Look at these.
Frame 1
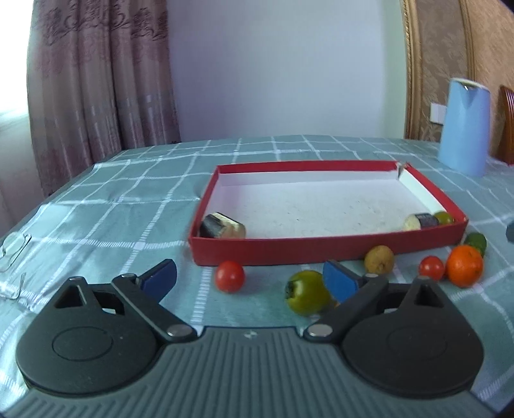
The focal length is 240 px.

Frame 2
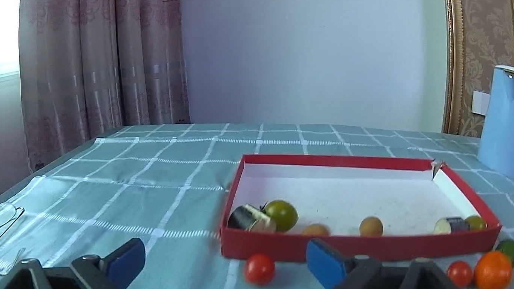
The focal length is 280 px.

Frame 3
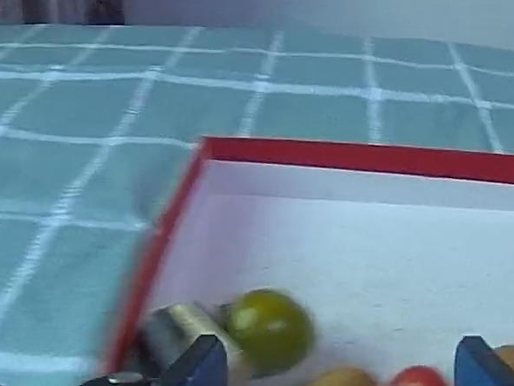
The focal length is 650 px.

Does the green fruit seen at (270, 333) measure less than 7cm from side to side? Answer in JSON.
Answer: {"result": true}
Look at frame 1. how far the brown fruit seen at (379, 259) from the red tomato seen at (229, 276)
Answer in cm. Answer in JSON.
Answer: {"result_cm": 12.8}
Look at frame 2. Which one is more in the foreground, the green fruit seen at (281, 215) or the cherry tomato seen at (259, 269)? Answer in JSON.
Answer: {"result": "cherry tomato"}
